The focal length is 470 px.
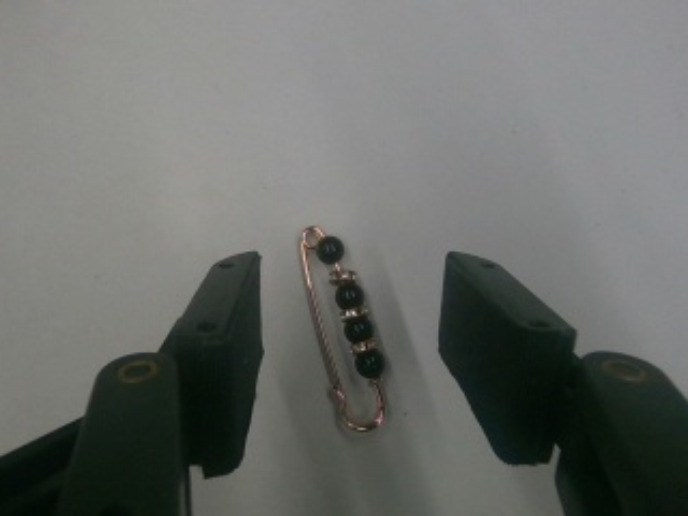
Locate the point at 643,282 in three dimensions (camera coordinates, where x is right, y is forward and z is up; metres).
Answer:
(0.082, 0.136, -0.007)

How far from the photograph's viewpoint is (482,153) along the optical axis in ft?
0.464

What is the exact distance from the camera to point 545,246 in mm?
136

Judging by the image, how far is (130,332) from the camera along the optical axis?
0.122 metres

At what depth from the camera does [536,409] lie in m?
0.071

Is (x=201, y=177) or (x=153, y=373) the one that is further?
(x=201, y=177)

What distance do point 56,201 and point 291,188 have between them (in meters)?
0.068

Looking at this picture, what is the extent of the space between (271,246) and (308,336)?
0.089 ft

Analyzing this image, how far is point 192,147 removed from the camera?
0.135 metres

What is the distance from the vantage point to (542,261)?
135 mm

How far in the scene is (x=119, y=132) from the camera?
0.442 feet

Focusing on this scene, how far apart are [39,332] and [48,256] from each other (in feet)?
0.069

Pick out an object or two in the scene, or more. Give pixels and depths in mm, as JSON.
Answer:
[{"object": "beaded pin", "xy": [347, 327], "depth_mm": 123}]

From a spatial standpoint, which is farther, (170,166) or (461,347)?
(170,166)

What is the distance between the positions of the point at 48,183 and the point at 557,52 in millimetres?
160

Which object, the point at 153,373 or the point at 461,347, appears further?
the point at 461,347

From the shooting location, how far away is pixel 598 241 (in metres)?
0.138

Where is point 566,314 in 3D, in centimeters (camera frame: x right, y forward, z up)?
(6.0, 13.2, -1.5)
